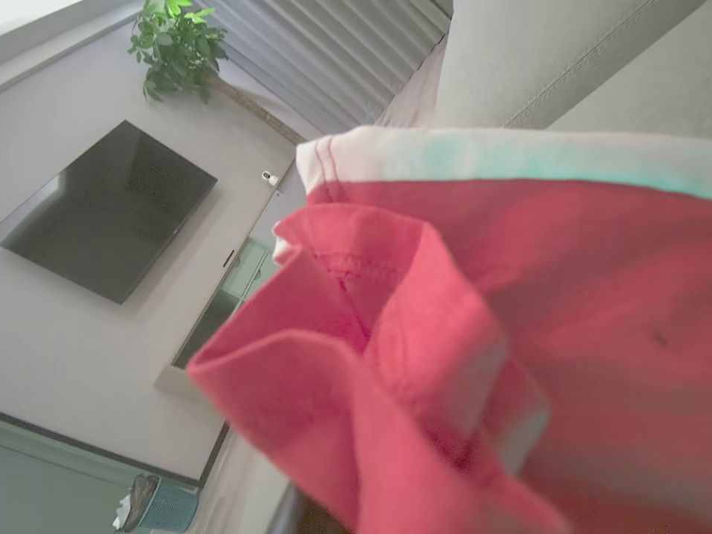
1. Depth of the surface at (x=173, y=372) from the viewer, in feet? A rough figure will do.
7 feet
2. I want to know how far the surface at (x=253, y=213) is from the camera. Give it in feet. A rough figure will do.
10 feet
3. how far away is the surface at (x=157, y=130) from the camera in this shot
Give it in feet. A rough figure will do.
10 feet
4. Camera distance of the surface at (x=218, y=226), in feet? A rough figure will do.
9 feet
5. Depth of the surface at (x=283, y=125) from the viewer, in feet? A rough figure will do.
12 feet
